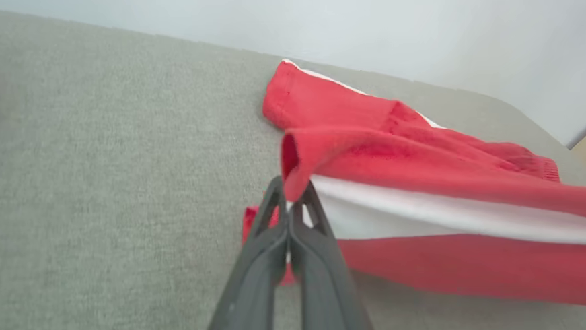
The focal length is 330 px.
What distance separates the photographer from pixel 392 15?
647 millimetres

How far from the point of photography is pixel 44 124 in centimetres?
20.5

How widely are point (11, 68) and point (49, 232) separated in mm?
165

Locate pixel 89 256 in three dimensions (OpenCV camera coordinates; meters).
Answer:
(-0.101, 0.046, 0.156)

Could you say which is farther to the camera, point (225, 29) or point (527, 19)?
point (527, 19)

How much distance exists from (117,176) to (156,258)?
2.38 inches

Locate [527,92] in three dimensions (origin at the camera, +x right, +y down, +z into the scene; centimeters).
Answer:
(67.8, -21.0, 94.7)

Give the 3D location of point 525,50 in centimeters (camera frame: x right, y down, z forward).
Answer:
(58.8, -29.1, 82.9)

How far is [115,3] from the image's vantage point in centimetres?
48.1

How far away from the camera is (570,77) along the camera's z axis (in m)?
0.97

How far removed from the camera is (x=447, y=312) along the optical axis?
0.21m

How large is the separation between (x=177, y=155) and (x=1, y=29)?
0.23m

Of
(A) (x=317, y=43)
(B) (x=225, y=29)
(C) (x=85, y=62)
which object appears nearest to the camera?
(C) (x=85, y=62)

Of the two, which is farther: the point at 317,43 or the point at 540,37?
the point at 540,37

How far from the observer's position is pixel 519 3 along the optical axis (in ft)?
2.38

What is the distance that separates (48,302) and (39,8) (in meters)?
0.49

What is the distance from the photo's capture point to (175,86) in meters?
0.29

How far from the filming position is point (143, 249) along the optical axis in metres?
0.17

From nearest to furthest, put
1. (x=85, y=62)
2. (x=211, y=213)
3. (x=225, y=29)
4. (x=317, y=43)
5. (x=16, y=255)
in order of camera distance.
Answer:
(x=16, y=255), (x=211, y=213), (x=85, y=62), (x=225, y=29), (x=317, y=43)

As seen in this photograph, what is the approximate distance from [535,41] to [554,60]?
0.14 meters

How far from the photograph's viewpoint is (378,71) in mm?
722

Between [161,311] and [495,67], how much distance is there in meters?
0.95

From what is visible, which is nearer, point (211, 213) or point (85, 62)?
point (211, 213)
